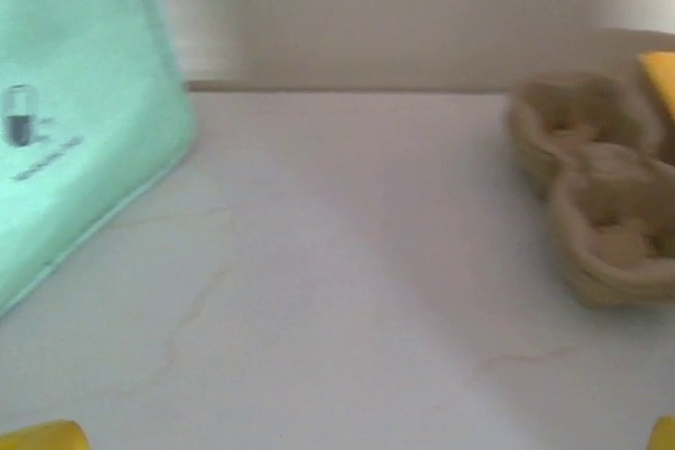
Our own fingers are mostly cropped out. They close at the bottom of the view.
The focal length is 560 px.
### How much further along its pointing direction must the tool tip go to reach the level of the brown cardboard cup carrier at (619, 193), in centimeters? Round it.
31

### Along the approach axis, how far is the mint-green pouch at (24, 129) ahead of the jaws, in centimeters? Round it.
29

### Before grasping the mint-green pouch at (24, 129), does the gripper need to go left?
Yes.

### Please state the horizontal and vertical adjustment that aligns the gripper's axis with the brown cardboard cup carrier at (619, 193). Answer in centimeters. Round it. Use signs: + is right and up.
[19, -7]

